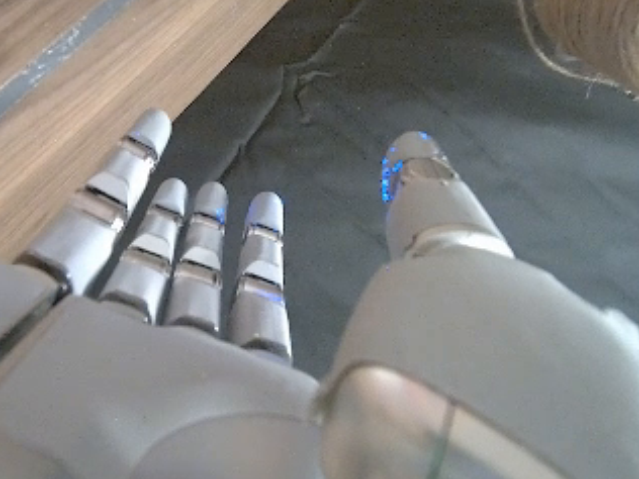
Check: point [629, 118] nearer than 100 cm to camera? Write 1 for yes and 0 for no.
1

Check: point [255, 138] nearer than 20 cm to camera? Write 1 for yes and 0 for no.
0

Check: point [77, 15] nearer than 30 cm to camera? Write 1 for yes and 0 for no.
1

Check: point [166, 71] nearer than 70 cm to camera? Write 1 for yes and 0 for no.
1

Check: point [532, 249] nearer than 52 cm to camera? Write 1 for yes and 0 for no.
0

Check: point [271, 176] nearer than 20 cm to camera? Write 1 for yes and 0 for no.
0

